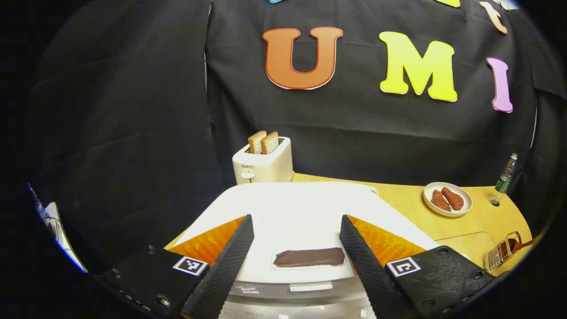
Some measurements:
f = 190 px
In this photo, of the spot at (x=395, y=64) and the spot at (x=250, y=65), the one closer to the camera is the spot at (x=395, y=64).
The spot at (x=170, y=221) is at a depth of 0.667 metres.
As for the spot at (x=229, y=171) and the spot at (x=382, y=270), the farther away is the spot at (x=229, y=171).
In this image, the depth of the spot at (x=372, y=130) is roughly 0.591 metres.
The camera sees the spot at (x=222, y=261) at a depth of 0.086 metres.
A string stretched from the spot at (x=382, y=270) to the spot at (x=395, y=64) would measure 0.672 metres.
